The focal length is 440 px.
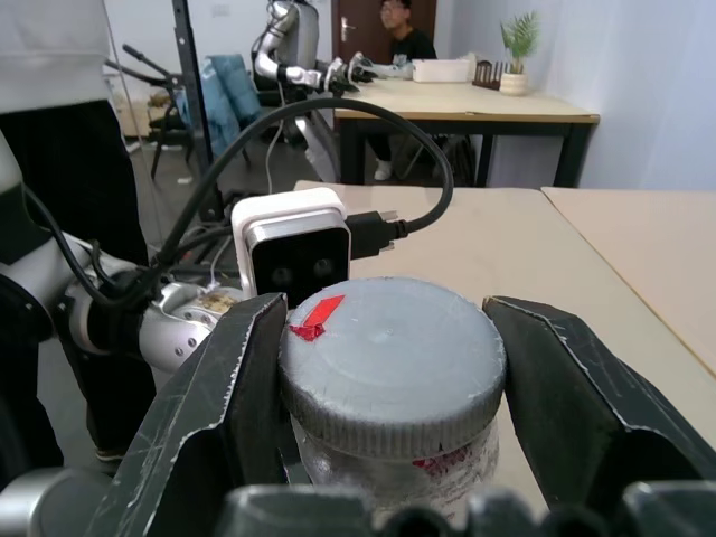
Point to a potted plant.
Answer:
(518, 50)

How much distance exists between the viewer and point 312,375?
0.272 ft

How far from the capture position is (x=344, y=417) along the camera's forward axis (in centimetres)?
7.6

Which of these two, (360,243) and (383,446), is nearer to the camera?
(383,446)

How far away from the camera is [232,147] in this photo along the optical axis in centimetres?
20.6

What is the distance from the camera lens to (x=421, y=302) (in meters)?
0.102

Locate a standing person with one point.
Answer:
(57, 122)

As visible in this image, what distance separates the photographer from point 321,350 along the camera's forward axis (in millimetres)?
88

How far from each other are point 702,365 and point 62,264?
19.50 inches

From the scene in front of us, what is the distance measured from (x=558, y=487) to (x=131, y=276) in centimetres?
28.3

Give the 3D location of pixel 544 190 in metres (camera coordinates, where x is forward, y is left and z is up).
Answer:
(0.735, -0.321, 0.124)

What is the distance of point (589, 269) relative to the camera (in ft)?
1.608

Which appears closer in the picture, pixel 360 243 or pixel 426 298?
pixel 426 298

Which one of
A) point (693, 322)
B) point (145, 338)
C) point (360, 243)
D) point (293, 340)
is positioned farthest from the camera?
point (693, 322)

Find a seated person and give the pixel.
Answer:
(405, 39)

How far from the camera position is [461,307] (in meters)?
0.100

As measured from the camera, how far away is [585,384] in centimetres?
6.5

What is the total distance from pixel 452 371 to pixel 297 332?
3.3 cm

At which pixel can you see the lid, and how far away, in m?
(392, 364), 0.085 m

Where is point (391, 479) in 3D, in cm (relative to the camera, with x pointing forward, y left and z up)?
(7.9, -0.7, -3.9)

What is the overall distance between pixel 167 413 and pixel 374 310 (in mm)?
49
